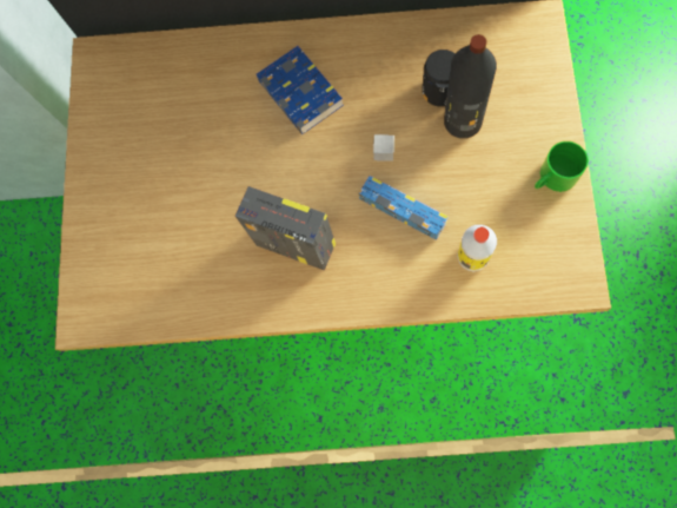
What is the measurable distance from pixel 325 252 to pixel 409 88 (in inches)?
17.64

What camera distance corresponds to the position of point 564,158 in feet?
4.797

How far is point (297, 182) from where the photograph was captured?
1.507 metres

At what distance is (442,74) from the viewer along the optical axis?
142.4cm

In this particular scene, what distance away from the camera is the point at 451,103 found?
138.4cm

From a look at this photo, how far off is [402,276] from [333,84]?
482 mm

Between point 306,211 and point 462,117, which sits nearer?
point 306,211

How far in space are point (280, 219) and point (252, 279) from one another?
23.1cm

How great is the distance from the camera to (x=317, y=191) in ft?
4.910

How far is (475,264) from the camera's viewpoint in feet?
4.469

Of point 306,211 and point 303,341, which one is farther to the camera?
point 303,341

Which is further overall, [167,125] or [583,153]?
[167,125]

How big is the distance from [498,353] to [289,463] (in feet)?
3.763

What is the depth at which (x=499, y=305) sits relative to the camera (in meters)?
1.391

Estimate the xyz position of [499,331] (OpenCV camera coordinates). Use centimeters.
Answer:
(52.4, 25.2, 215.6)

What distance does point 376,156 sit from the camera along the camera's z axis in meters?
1.481

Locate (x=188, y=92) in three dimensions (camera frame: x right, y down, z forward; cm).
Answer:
(-34.5, -37.3, 159.1)
